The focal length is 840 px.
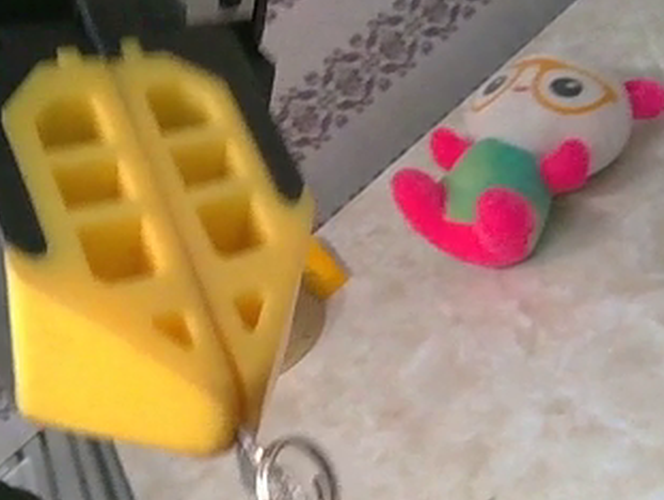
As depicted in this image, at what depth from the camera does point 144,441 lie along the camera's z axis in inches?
4.94

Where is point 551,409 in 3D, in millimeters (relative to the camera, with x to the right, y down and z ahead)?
(127, 93, 505)

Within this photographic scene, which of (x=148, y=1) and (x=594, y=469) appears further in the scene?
(x=594, y=469)

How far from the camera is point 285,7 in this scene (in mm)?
816

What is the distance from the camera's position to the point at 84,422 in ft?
0.416

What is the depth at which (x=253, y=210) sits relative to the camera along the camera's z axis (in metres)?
0.135

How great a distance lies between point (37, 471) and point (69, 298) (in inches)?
28.71

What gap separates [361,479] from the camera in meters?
0.544

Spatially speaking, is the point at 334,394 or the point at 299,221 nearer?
the point at 299,221

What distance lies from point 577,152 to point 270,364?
0.508m

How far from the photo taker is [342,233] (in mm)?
789

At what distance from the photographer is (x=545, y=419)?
1.645 feet

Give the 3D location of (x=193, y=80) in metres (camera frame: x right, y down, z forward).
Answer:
(-0.024, -0.029, 0.142)

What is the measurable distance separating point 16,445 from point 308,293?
0.359 meters

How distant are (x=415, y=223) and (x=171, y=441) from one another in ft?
1.670

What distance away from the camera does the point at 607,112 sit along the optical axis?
60.9cm

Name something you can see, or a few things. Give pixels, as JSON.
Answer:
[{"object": "silvery key ring", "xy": [293, 494]}]

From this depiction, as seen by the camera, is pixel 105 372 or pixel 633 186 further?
pixel 633 186
